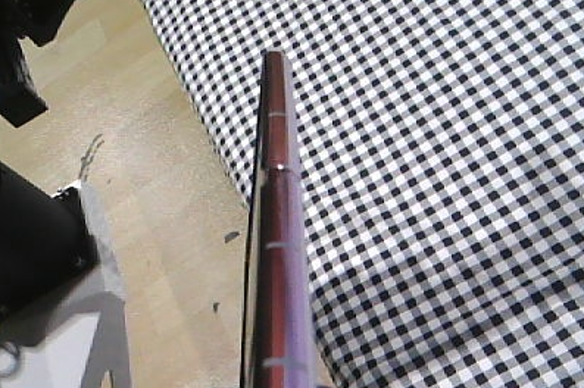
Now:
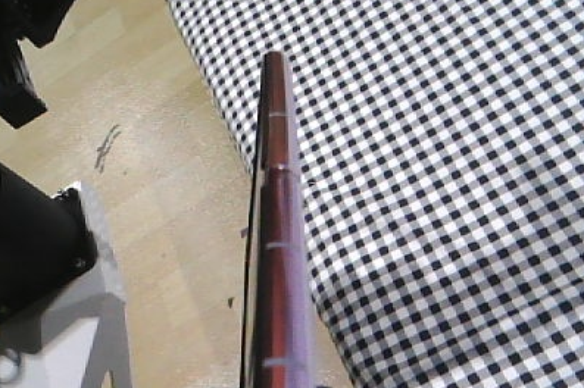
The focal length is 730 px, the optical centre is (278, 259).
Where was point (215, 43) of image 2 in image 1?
[194, 49]
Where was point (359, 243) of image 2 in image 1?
[337, 241]
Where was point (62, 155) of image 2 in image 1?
[47, 164]
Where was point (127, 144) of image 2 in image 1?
[110, 153]
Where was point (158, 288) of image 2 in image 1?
[143, 295]
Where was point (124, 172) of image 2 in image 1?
[108, 181]
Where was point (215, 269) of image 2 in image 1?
[200, 275]
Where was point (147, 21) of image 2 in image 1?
[128, 31]
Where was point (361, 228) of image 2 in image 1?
[338, 226]
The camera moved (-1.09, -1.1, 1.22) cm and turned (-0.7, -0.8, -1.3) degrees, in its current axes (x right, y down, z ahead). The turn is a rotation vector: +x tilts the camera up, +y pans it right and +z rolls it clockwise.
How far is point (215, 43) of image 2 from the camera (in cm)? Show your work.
Match in image 1: (194, 49)
Lens distortion: small
With the camera's turn undone = (194, 49) rotated by (0.7, 0.8, 1.3) degrees = (209, 38)
Parallax in x = 209 - 215 = -6 px, too small to triangulate
Depth: about 98.8 cm
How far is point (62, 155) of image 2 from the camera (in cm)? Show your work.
Match in image 1: (47, 164)
Lens distortion: small
With the camera's turn undone = (47, 164) rotated by (0.7, 0.8, 1.3) degrees = (60, 150)
Parallax in y = 150 - 155 = -5 px, too small to triangulate
Depth: about 178.2 cm
